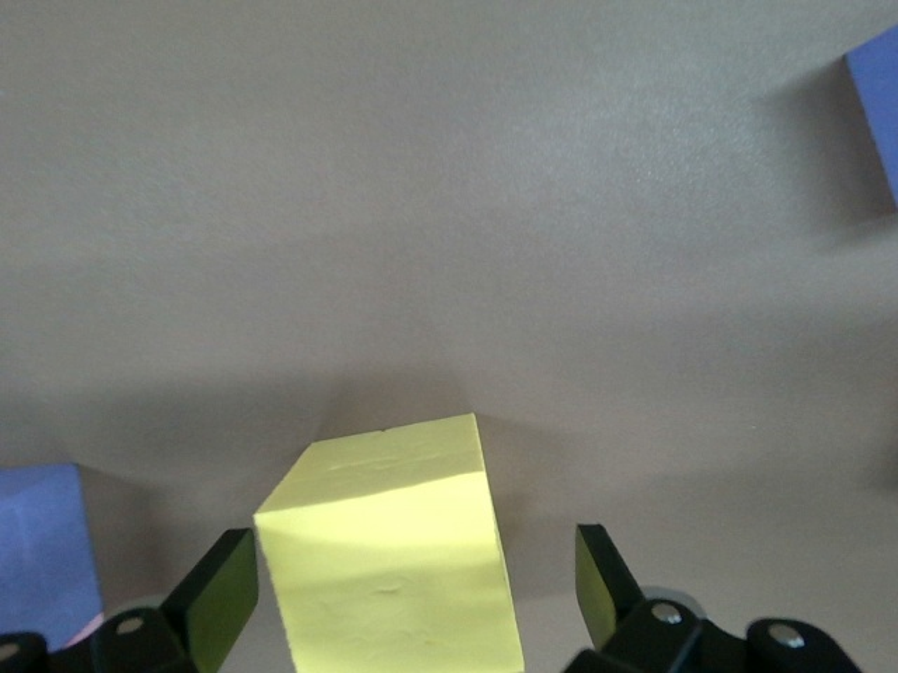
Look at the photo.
If a cursor moved straight across the picture from left to right, would it pass the purple block at pixel (x=48, y=571) before the yellow block at pixel (x=382, y=547)? Return JSON. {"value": "yes"}
If you edit the photo so the purple block at pixel (x=48, y=571) and the yellow block at pixel (x=382, y=547) trade places, would the purple block at pixel (x=48, y=571) then be on the right or left of the yellow block at pixel (x=382, y=547)? Return JSON. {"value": "right"}
